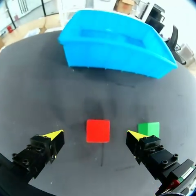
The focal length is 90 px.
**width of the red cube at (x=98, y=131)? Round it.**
0.03 m

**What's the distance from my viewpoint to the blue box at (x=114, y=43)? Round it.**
0.10 m

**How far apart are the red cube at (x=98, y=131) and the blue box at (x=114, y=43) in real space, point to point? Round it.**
0.12 m

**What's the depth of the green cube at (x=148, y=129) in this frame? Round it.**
0.11 m

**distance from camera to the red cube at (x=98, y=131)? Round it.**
0.10 m

